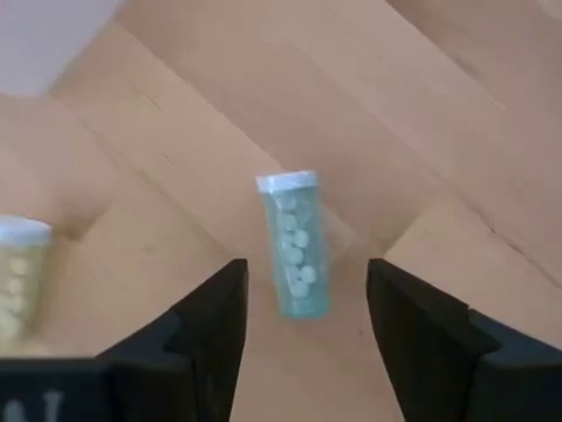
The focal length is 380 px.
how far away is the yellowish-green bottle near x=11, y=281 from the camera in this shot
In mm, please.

around 181 millimetres

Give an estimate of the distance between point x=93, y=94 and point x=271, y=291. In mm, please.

around 127 millimetres

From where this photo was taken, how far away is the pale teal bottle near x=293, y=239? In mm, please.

around 172 millimetres

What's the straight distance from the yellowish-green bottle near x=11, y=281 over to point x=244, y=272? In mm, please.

around 149 millimetres

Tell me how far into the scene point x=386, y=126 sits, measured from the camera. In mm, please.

around 182 millimetres

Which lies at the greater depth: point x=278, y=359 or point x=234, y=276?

point x=278, y=359

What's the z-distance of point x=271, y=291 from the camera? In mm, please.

around 181 millimetres

